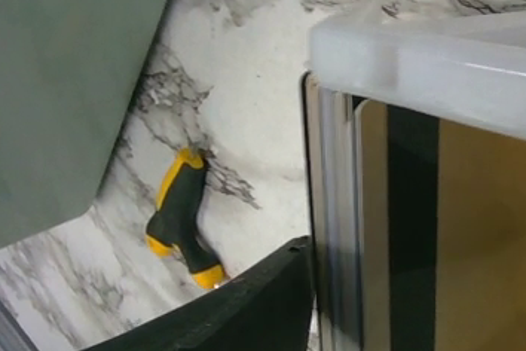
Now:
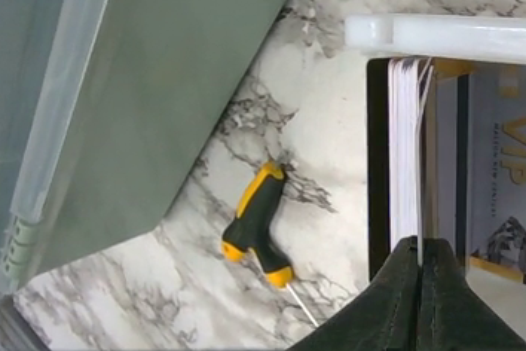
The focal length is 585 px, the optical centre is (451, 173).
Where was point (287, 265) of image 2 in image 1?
[217, 263]
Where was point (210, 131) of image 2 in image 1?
[126, 107]
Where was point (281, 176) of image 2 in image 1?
[200, 164]
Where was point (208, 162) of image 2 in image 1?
[131, 142]
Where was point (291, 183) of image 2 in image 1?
[213, 172]
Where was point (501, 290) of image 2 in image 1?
hidden
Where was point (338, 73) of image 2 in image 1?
[249, 45]
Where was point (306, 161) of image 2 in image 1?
[226, 148]
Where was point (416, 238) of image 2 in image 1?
moved
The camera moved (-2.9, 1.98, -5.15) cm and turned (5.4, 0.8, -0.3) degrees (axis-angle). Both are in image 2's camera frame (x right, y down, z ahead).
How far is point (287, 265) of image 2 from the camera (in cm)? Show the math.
In image 1: (217, 263)
Lens distortion: small
Without the rotation = (217, 263) rotated by (-5.4, -0.8, 0.3) degrees = (202, 320)
Disparity in x = 202 − 287 = -85 px
Pixels from centre = 202 − 451 = -249 px
Depth = (focal length × move right − pixels from centre × move ahead) / disparity = (585 × (-2.9) − (-249) × (-5.15)) / (-85) = (-1696.5 − 1282.35) / (-85) = -2978.85 / (-85) = 35.0 cm
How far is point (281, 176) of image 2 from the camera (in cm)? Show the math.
In image 1: (200, 164)
Lens distortion: small
Without the rotation = (200, 164) rotated by (-5.4, -0.8, 0.3) degrees = (189, 218)
Disparity in x = 189 − 281 = -92 px
Pixels from centre = 189 − 451 = -262 px
Depth = (focal length × move right − pixels from centre × move ahead) / disparity = (585 × (-2.9) − (-262) × (-5.15)) / (-92) = (-1696.5 − 1349.3) / (-92) = -3045.8 / (-92) = 33.1 cm
